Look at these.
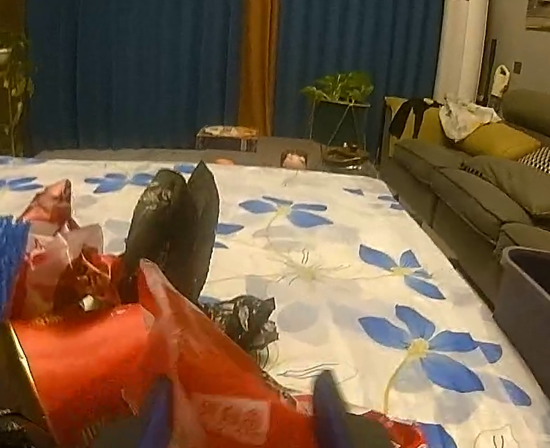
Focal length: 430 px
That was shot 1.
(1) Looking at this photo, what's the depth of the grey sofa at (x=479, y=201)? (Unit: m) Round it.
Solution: 1.6 meters.
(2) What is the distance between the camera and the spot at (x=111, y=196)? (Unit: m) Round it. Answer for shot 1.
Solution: 0.5 meters.
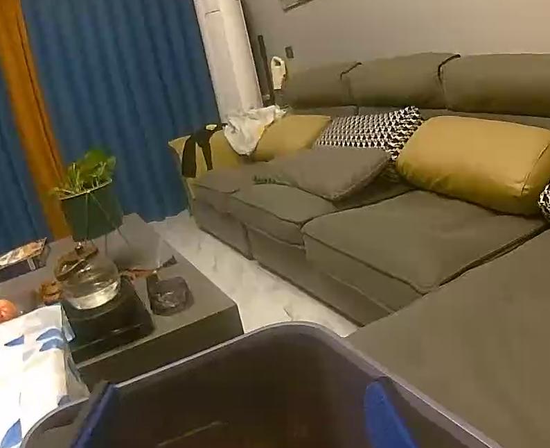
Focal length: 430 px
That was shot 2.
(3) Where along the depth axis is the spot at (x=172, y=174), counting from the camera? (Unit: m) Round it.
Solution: 3.4 meters.
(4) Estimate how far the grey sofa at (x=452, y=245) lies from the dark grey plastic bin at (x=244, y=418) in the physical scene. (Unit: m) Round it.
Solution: 1.0 meters.
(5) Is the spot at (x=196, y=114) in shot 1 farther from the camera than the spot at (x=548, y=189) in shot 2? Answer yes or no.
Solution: Yes.
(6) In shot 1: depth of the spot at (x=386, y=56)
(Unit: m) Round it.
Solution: 3.2 meters.
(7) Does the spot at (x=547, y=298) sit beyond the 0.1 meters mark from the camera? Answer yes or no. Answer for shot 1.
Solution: Yes.
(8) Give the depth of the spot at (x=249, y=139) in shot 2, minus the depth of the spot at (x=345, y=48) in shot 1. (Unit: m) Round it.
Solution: -0.6 meters.
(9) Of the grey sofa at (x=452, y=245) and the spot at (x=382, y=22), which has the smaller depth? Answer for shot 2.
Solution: The grey sofa at (x=452, y=245).
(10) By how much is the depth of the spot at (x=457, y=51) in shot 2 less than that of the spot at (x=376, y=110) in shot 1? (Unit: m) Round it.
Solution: 1.6 meters.
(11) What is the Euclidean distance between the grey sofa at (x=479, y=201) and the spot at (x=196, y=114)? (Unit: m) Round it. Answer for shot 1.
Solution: 2.3 meters.
